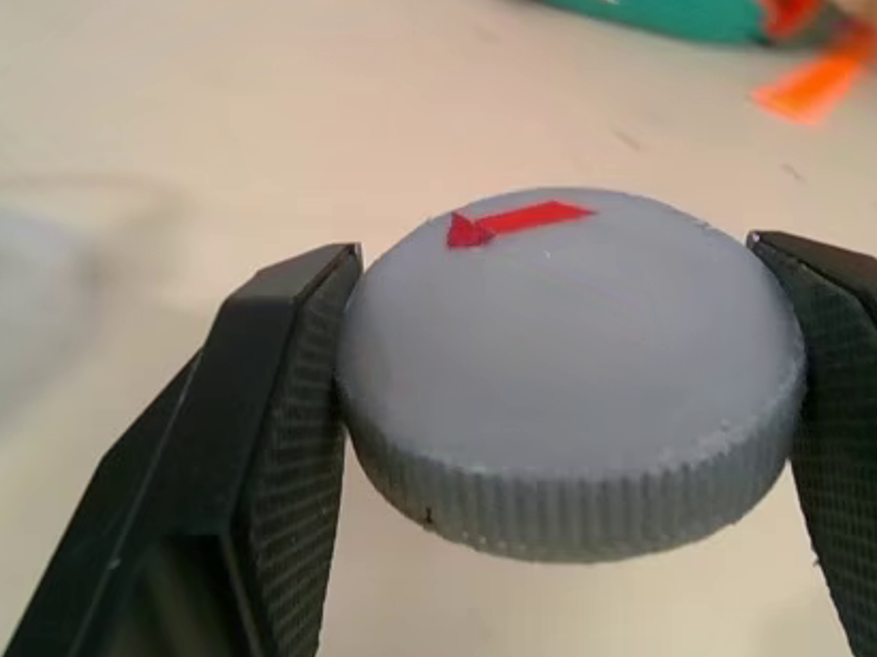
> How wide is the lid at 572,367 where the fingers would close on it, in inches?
1.8 in
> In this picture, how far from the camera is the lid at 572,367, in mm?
80 mm
